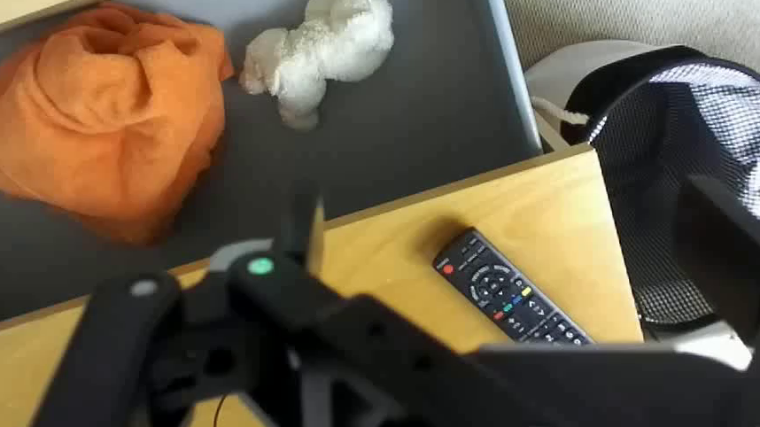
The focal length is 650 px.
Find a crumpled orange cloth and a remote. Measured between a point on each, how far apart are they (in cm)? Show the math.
Crumpled orange cloth: pixel (105, 120), depth ~ 64.4 cm
Remote: pixel (512, 291), depth ~ 54.2 cm
Difference across the image ~ 40.7 cm
Depth difference = 64.4 - 54.2 = 10.2 cm
Straight-line distance = sqrt(difference across the image**2 + depth difference**2) = sqrt(40.7**2 + 10.2**2) = 42.0 cm
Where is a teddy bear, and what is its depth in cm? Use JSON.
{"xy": [329, 43], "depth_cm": 67.4}
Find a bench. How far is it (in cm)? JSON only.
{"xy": [383, 267], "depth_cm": 57.2}
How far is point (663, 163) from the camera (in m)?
1.18
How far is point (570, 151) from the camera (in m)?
0.55
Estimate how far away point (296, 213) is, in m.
0.14
